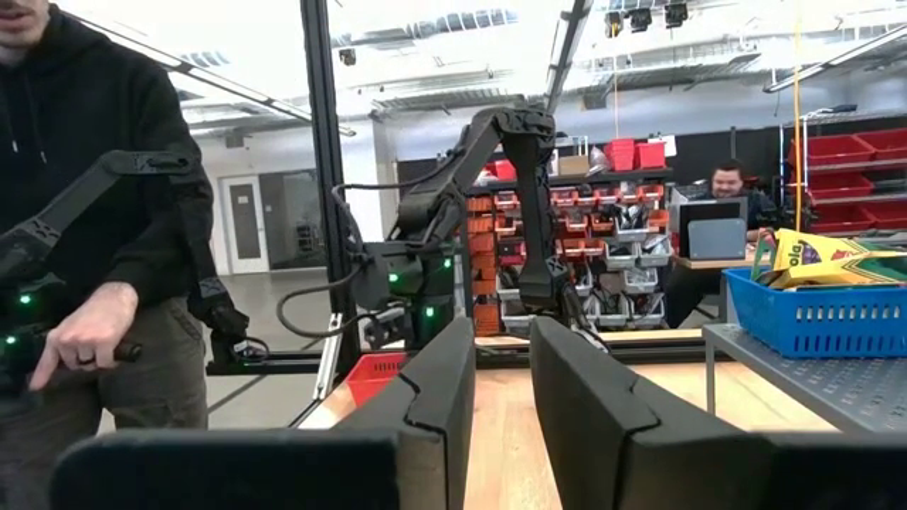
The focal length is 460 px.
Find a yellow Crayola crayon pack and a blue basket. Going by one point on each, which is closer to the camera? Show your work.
Yellow Crayola crayon pack: pixel (814, 259), depth ≈ 41.6 cm
Blue basket: pixel (811, 323), depth ≈ 35.2 cm
Comparison: 35.2 < 41.6
Answer: blue basket
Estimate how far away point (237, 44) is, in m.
3.75
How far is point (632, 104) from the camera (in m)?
4.40
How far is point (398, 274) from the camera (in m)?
0.52
